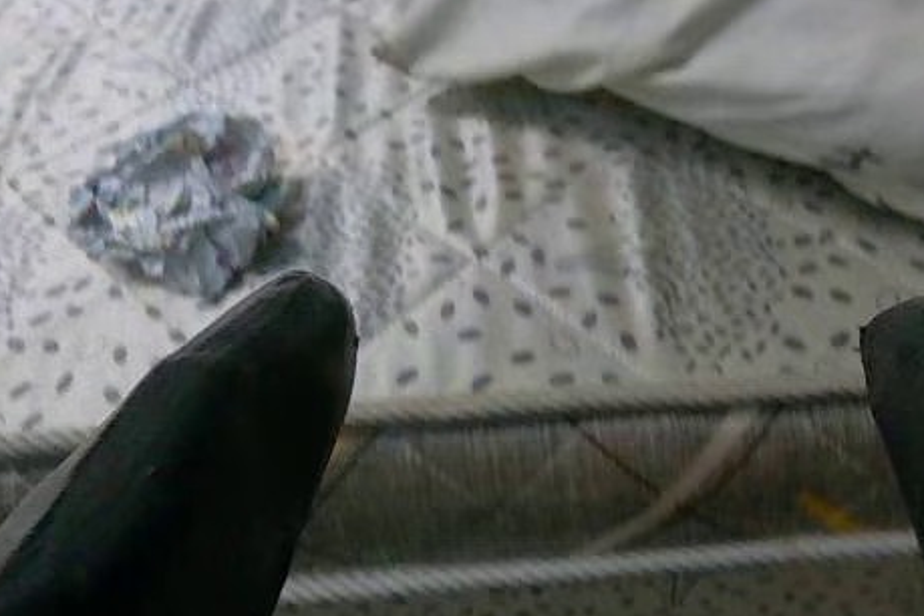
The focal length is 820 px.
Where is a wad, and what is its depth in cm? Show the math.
Position in the image: (176, 200)
Endpoints: (120, 272), (261, 125)
Apparent size = sqrt((261 - 120)^2 + (272 - 125)^2) = 204 px
True size: about 8.3 cm
Distance from the camera = focal length * true size / apparent size = 820 * 8.3 / 204 = 33.4 cm
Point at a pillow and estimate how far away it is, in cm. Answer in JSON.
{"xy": [800, 1], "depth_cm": 29.4}
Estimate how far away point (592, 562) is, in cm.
31.3
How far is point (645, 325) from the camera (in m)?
0.302
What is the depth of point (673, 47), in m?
0.312
